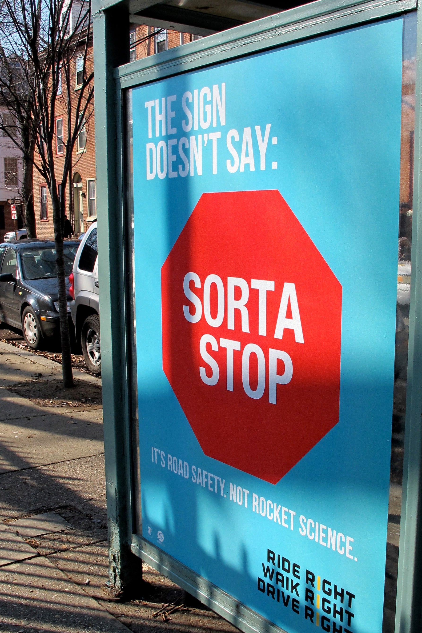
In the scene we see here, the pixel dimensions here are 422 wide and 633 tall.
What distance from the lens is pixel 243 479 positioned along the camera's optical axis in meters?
2.82

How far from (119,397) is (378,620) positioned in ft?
5.82

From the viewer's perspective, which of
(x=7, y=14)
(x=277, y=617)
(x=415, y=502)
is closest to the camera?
(x=415, y=502)

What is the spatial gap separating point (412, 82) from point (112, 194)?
183cm

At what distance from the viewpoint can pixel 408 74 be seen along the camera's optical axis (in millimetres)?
2045

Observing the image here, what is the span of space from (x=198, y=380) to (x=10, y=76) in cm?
673

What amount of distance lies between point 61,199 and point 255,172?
5.71 m

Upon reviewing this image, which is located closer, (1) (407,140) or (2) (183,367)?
(1) (407,140)

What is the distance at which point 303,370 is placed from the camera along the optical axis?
2.48m

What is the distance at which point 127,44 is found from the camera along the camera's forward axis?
3516 mm

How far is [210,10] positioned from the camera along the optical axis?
3.75m

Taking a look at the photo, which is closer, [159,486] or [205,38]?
[205,38]

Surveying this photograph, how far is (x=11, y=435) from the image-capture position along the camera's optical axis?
6.65 m

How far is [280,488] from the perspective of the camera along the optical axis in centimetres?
263

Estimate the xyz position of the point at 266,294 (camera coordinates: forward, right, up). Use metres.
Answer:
(2.64, 0.21, 0.08)

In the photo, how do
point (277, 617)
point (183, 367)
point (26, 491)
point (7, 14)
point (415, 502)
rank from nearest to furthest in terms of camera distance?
point (415, 502), point (277, 617), point (183, 367), point (26, 491), point (7, 14)

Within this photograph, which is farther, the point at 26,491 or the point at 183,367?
the point at 26,491

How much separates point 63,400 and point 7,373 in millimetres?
1843

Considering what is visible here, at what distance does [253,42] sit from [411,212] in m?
0.99

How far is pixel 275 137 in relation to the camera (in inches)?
100

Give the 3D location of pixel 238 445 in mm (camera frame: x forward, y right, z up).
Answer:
(2842, 110, -523)

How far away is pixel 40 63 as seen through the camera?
7.73 m

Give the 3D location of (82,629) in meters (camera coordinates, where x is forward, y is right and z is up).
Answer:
(3.39, -0.62, -1.52)
